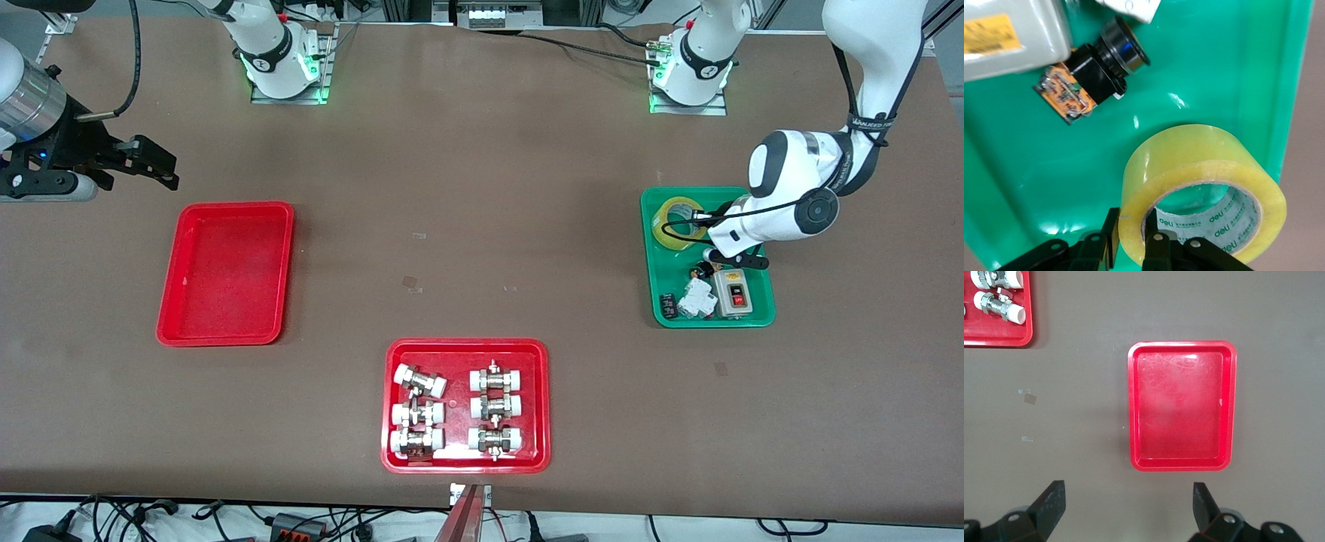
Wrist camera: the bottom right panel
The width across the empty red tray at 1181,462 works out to 265 mm.
